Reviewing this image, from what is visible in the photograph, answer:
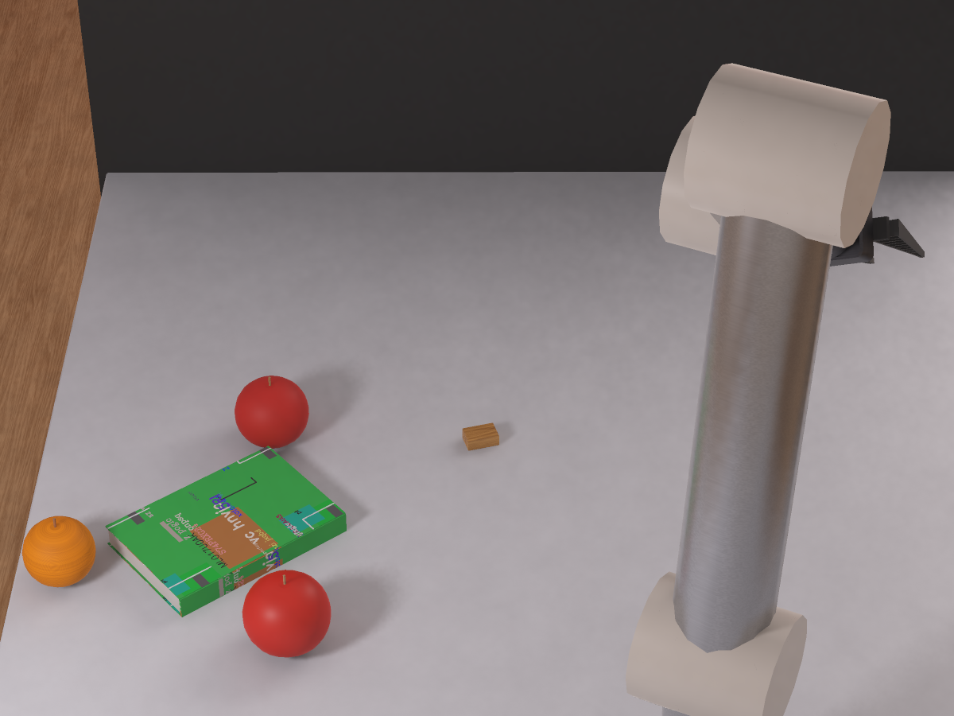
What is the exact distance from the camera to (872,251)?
1.985m

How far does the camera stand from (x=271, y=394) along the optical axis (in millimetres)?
2330

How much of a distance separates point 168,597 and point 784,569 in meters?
0.600

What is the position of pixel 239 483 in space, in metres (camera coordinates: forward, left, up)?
(2.290, 0.239, -0.126)

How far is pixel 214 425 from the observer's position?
240.1 cm

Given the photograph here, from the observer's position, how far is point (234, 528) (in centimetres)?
223.6

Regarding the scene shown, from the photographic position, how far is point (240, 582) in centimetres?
220.2

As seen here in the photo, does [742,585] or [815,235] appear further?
[742,585]

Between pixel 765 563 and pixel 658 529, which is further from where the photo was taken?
pixel 658 529

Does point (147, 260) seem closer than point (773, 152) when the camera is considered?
No

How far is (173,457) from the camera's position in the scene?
7.737 feet

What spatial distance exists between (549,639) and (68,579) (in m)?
0.464

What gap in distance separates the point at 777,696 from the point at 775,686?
0.071ft

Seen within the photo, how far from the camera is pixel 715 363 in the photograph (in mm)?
1710

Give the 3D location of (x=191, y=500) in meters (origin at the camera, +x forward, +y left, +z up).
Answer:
(2.270, 0.285, -0.142)

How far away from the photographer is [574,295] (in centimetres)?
258.5

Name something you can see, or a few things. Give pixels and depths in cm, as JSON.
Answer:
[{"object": "block", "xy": [480, 437], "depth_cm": 236.2}]

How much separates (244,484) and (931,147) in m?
1.000
